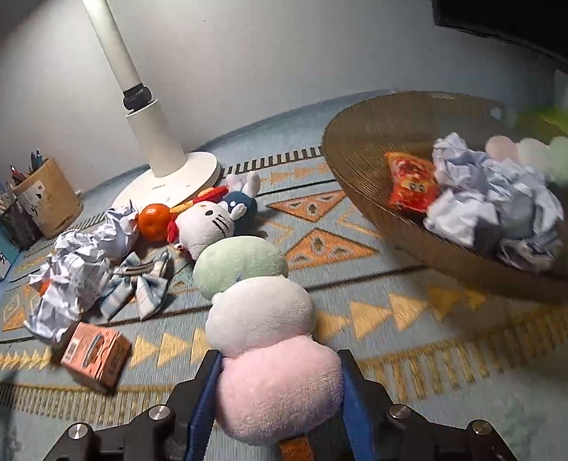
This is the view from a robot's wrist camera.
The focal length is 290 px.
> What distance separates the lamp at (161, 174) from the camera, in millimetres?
359 mm
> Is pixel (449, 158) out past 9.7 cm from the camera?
yes
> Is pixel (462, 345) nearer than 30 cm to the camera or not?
yes
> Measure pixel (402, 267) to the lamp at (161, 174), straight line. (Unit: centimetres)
31.7 cm
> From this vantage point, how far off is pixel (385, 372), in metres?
0.137 m
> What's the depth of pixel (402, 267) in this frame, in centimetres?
19.0 cm
